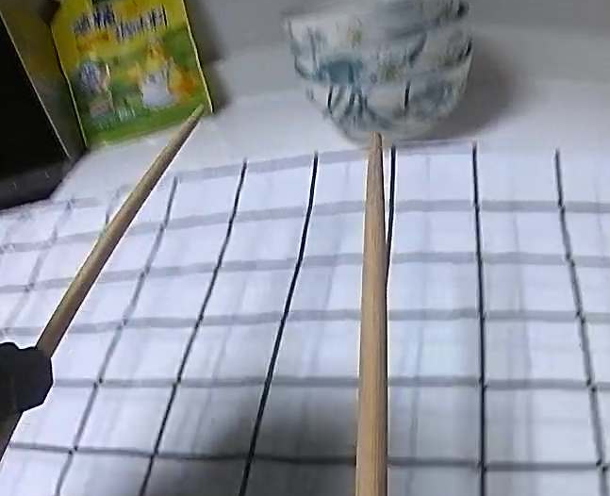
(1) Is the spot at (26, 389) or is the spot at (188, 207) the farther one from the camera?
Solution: the spot at (188, 207)
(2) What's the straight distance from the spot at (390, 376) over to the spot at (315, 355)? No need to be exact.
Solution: around 4 cm
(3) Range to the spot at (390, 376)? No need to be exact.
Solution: around 24 cm
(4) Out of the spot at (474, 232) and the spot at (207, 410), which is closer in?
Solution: the spot at (207, 410)
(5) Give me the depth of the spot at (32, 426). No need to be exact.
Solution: around 27 cm
